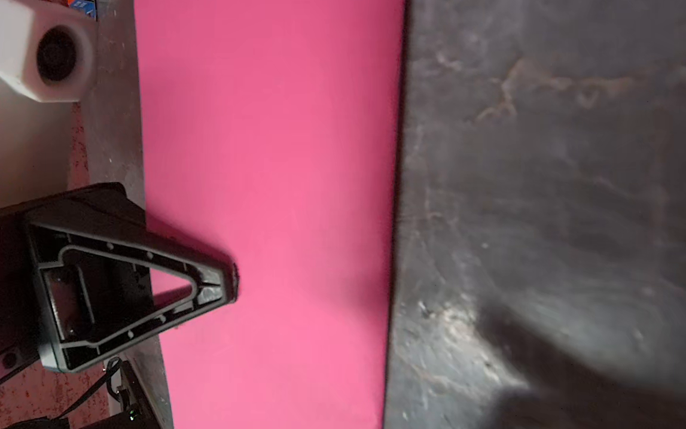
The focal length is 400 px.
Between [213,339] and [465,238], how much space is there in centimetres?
11.4

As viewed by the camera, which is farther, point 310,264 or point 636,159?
point 310,264

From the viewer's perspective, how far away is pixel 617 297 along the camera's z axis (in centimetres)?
7.7

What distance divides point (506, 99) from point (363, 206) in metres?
0.043

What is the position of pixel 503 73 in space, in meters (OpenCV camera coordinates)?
(0.032, -0.027, 0.088)

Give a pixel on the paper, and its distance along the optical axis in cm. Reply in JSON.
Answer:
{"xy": [270, 133], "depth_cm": 12.6}

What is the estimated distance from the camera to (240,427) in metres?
0.163

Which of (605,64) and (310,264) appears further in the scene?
(310,264)

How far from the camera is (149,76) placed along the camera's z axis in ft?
0.506

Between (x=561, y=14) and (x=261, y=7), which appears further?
(x=261, y=7)

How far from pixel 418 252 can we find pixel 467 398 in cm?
3.6

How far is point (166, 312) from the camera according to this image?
0.497ft

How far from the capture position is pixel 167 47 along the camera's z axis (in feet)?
0.479

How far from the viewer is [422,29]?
0.332 ft

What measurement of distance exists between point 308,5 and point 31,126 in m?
0.123

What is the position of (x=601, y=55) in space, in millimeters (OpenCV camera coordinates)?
(44, -25, 76)

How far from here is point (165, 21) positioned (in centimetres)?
14.4

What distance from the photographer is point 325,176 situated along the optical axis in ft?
0.390
